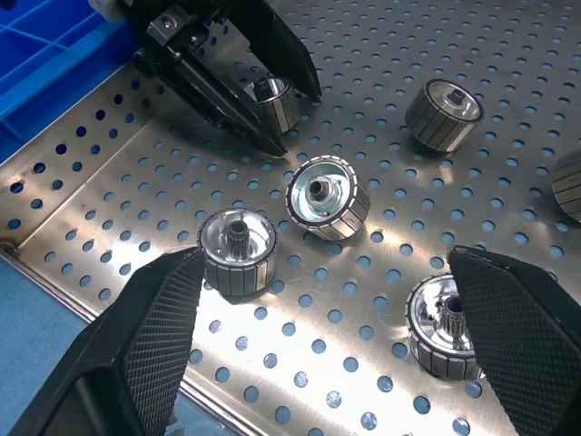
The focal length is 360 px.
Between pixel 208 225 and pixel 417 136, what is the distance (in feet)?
0.430

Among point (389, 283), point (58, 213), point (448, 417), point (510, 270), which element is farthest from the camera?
point (58, 213)

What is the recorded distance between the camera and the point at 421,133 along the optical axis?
0.686ft

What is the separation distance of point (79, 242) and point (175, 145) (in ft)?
0.281

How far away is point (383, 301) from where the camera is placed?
174 millimetres

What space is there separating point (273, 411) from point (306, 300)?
0.169 feet

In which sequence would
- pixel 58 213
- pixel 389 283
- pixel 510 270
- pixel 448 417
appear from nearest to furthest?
pixel 510 270, pixel 448 417, pixel 389 283, pixel 58 213

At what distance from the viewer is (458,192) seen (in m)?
0.202

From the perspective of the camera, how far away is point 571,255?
0.576 ft

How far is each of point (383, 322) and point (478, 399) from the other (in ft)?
0.155

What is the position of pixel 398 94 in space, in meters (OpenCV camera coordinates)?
(0.081, -0.087, 0.253)

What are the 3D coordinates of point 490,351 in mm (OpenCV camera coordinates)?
(47, 31, 81)

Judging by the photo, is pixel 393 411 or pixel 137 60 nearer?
pixel 393 411

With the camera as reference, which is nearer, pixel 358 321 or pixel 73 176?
pixel 358 321

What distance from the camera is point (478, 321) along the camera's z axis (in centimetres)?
8.7

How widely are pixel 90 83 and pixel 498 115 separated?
259mm

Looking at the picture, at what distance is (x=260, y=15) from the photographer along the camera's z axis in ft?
0.737

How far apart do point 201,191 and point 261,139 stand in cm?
4.9

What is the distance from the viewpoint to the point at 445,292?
147 mm

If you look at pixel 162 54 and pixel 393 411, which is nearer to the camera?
pixel 393 411

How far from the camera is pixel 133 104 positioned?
24.3 centimetres

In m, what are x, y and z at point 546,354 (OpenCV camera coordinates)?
(0.047, 0.025, 0.064)

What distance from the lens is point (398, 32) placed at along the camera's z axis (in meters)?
0.290
